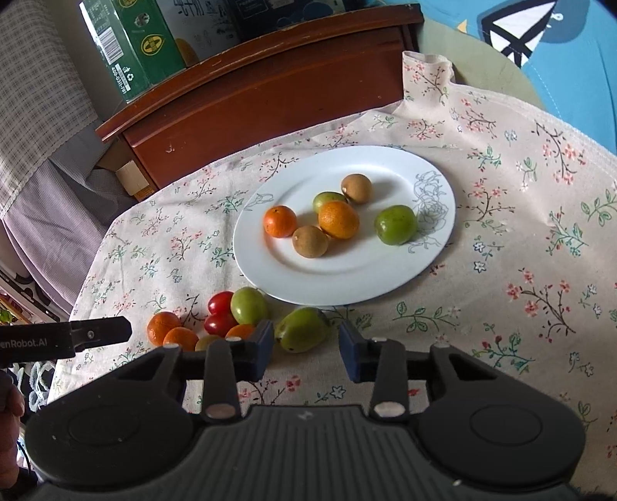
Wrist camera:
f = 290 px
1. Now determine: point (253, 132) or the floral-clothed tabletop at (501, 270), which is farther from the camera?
Point (253, 132) is the more distant one.
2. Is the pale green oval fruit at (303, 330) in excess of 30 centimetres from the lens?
no
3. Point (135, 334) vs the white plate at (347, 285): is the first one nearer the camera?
no
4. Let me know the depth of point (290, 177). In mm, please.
Depth: 311 millimetres.
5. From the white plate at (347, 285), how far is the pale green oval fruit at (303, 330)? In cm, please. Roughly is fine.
approx 5 centimetres
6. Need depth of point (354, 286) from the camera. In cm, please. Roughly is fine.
Its depth is about 20 centimetres.
